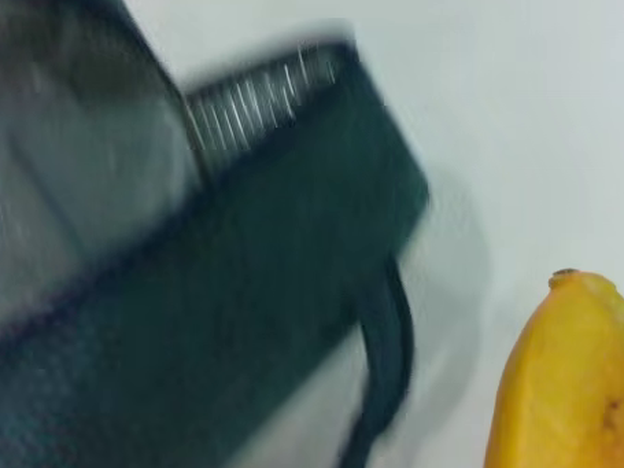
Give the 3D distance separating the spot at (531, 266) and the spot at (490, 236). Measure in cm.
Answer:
2.3
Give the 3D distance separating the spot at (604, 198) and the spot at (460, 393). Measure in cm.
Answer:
11.3
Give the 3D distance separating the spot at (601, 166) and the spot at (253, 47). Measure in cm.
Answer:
18.2
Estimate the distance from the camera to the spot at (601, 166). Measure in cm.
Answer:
38.1
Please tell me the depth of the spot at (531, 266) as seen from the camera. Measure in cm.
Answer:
36.4
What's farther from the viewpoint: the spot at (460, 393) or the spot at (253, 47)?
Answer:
spot at (253, 47)
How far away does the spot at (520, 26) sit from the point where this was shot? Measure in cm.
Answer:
42.0
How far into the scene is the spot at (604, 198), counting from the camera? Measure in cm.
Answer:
37.4
